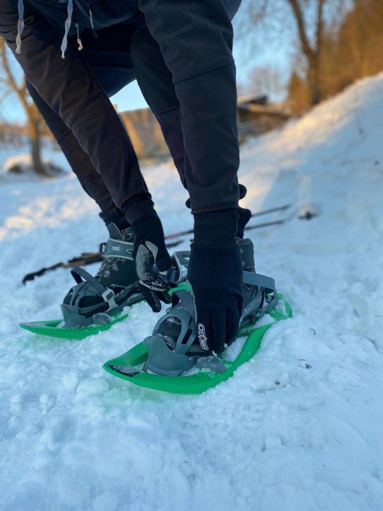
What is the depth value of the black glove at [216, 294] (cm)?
approx. 86.7 centimeters
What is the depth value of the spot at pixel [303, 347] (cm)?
approx. 94.7 centimeters
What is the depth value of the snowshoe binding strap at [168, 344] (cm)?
approx. 90.8 centimeters
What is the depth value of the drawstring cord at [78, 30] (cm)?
approx. 97.2 centimeters
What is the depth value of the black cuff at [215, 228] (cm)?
approx. 85.6 centimeters
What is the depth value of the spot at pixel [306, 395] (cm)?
approx. 82.3 centimeters
